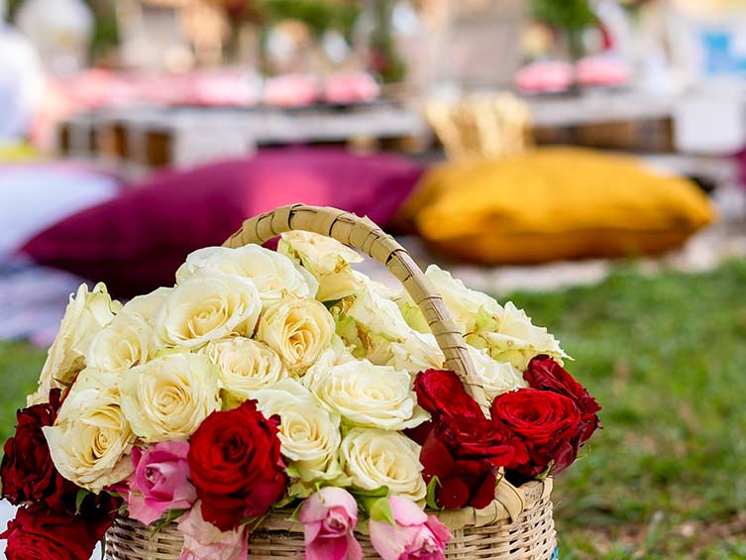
Input: How long is the pink cushion located at x=212, y=211 in actual size (feet)? Roughly is fine. Answer in JSON.
Output: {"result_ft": 2}
